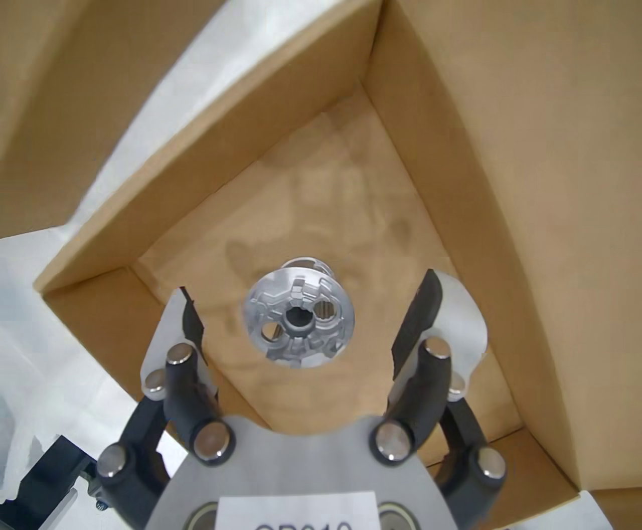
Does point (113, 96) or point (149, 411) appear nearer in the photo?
point (149, 411)

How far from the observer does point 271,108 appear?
0.346ft

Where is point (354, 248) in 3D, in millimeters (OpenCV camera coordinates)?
(26, -8, 173)

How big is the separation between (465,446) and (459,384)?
0.054ft

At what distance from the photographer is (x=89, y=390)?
230mm

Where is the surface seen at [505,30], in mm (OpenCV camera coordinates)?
(58, -71, 66)

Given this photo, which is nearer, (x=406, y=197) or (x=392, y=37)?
(x=392, y=37)

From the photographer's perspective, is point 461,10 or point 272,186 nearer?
point 461,10

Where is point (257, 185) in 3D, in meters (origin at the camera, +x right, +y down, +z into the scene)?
(-0.042, -0.051, 0.164)

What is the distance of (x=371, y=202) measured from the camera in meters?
0.164

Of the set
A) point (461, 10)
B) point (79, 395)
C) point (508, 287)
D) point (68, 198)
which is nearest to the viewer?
point (461, 10)

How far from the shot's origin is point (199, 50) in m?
0.143

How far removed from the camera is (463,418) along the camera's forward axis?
7.2cm

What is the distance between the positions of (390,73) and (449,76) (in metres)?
0.037

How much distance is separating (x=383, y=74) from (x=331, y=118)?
44 millimetres

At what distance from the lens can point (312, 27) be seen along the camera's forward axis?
0.078 m

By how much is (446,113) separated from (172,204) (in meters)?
0.142

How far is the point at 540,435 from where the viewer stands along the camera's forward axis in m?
0.175

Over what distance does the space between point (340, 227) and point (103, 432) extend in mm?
335

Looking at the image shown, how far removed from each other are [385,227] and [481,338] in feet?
0.333

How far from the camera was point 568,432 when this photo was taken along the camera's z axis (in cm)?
13.4

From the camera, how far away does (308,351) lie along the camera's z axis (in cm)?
12.6

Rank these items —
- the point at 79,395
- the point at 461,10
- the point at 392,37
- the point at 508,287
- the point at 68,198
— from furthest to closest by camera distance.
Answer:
the point at 79,395 > the point at 68,198 > the point at 508,287 > the point at 392,37 > the point at 461,10
